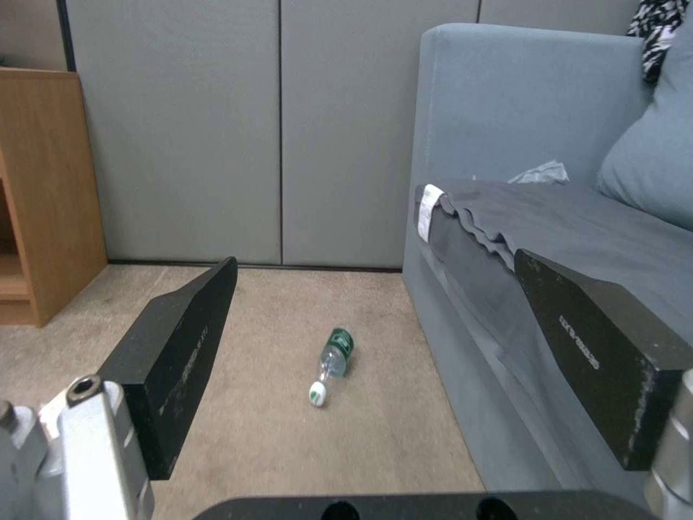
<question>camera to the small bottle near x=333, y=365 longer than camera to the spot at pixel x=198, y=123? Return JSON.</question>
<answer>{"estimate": false}</answer>
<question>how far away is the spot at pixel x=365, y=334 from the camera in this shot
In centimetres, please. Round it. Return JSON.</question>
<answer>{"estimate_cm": 90}</answer>
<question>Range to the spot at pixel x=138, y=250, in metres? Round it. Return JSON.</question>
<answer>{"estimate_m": 1.08}</answer>
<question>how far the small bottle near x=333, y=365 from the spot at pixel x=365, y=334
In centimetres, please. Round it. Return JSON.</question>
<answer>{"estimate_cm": 17}</answer>
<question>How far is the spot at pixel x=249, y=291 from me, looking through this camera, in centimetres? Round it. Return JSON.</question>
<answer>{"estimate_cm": 101}</answer>
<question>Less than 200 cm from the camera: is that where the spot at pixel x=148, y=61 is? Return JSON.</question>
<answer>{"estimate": true}</answer>
